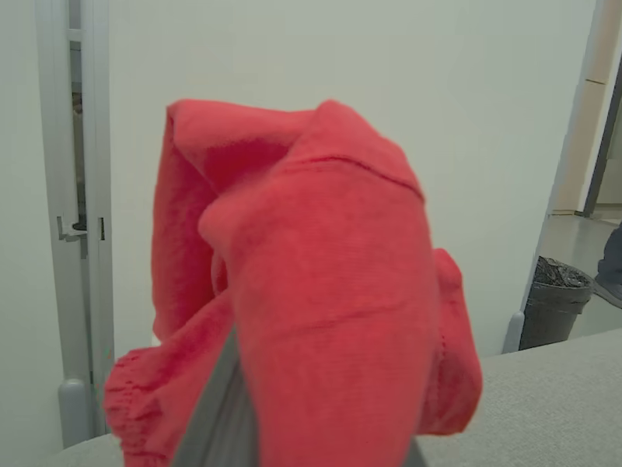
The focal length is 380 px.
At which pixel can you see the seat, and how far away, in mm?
(603, 409), 462 mm

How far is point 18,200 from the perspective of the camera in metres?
0.491

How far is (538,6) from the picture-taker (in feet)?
2.683

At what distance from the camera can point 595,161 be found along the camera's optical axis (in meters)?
3.663

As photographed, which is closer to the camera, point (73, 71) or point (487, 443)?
point (487, 443)

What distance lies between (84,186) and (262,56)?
0.335m

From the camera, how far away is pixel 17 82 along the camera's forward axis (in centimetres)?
45.3

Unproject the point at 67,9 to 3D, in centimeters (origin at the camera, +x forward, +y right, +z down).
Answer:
(45.7, -32.1, -29.4)

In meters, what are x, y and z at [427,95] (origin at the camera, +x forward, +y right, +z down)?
(0.750, 0.226, -0.270)

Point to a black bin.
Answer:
(553, 302)

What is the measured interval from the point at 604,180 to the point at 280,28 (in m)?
4.209

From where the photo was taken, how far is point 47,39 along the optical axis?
0.456 m

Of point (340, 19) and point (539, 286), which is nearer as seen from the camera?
point (340, 19)

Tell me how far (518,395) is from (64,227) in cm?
63.7

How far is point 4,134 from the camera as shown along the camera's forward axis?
0.462 metres

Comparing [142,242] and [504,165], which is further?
[504,165]

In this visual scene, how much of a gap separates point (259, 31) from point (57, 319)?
542mm

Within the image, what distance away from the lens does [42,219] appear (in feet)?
1.676

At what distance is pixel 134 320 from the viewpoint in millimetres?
608
